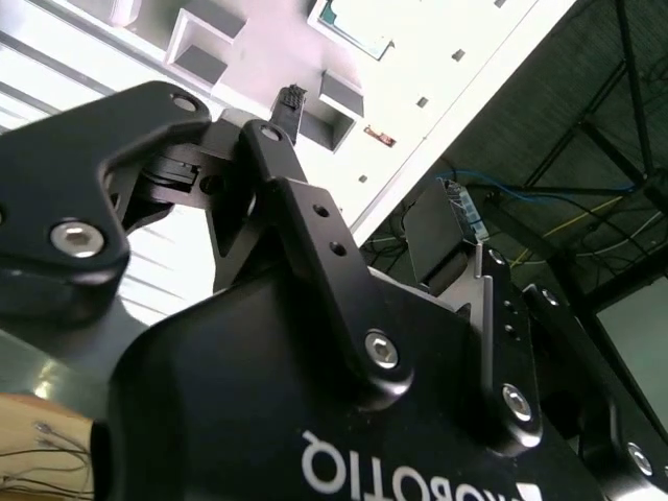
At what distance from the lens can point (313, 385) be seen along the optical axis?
0.222 feet

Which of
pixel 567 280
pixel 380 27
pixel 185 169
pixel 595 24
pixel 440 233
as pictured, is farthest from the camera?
pixel 567 280

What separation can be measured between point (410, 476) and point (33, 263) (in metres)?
0.063

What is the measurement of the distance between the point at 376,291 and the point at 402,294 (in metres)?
0.016

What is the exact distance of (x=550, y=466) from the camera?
81 millimetres

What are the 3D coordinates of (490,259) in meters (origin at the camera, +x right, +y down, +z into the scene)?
(0.048, 0.003, 0.124)

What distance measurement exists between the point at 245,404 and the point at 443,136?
306 mm

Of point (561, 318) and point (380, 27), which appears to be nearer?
point (561, 318)

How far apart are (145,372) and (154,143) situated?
53 mm

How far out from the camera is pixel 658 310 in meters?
1.159

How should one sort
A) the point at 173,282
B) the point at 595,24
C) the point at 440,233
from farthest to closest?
the point at 595,24 > the point at 173,282 > the point at 440,233

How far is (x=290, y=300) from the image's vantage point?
0.079 meters

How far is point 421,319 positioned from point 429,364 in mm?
12

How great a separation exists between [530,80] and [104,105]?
3.995ft

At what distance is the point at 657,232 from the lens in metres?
1.406

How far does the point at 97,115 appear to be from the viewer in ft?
0.277

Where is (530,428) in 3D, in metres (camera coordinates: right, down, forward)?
(0.036, 0.033, 0.074)

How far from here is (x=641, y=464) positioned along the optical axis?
8.8 cm

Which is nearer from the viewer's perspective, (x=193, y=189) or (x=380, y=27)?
(x=193, y=189)

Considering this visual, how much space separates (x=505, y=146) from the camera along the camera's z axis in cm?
120.6

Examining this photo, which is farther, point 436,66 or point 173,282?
point 173,282

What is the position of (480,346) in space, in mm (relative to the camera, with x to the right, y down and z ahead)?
(32, 21, 88)

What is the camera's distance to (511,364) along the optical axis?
0.086 meters
